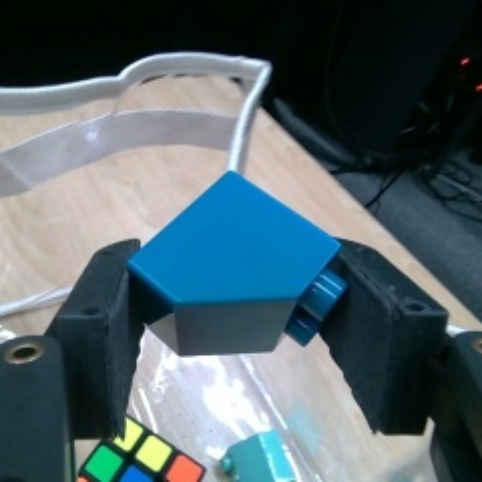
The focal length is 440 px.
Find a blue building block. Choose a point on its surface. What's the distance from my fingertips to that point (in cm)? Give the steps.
Where the fingertips would meet: pixel (230, 266), depth ~ 11.2 cm
Blue building block: pixel (235, 284), depth ~ 8.4 cm
Forward = object depth - fingertip depth = 8.4 - 11.2 = -2.8 cm
Right of the fingertips ~ -0.1 cm
Down from the fingertips ~ 0.2 cm
Distance = sqrt(forward**2 + right**2 + down**2) = sqrt((-2.8)**2 + (-0.1)**2 + 0.2**2) = 2.8 cm
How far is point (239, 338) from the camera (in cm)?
9.5
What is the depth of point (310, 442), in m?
0.308
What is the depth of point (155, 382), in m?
0.317
